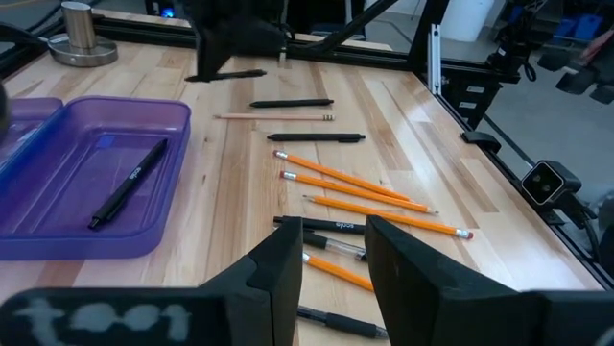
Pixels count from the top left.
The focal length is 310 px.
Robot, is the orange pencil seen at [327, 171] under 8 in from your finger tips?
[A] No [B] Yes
A
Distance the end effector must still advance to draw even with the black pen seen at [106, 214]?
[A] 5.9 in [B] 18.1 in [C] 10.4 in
A
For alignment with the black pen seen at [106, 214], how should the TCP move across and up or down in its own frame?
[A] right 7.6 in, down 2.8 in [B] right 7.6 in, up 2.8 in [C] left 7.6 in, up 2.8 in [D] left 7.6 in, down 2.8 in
D
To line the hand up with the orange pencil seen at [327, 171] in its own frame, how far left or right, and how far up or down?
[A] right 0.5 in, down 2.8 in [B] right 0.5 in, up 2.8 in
A
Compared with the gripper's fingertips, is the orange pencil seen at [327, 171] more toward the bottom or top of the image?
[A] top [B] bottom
A
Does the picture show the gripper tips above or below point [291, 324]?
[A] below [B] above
B
